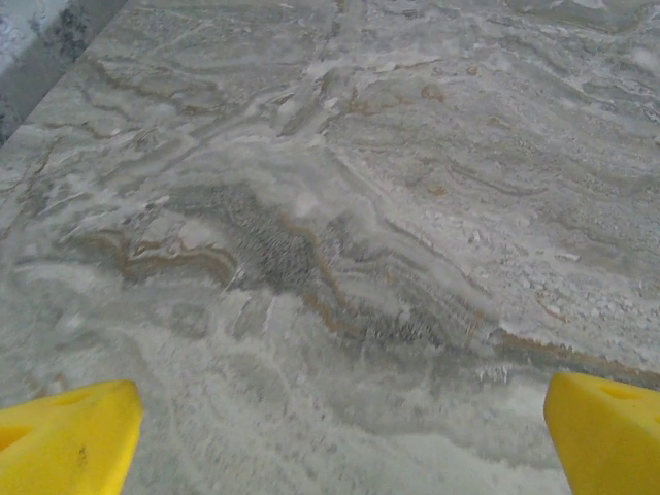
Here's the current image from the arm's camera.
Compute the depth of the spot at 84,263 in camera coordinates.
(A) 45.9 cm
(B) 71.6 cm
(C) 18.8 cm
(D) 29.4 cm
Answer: (C) 18.8 cm
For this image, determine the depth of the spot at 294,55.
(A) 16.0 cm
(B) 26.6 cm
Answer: (B) 26.6 cm
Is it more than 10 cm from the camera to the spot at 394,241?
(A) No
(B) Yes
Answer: (B) Yes
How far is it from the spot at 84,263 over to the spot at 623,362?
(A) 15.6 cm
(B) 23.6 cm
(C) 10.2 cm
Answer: (B) 23.6 cm
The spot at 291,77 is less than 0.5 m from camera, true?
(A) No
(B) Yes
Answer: (B) Yes
